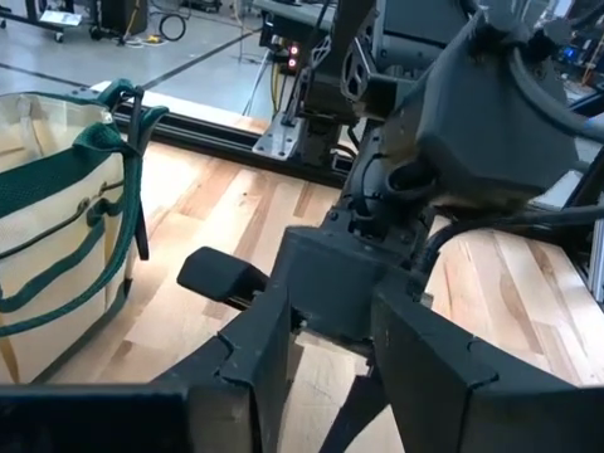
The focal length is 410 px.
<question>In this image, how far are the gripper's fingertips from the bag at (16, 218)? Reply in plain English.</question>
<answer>The gap is 6.7 inches.</answer>
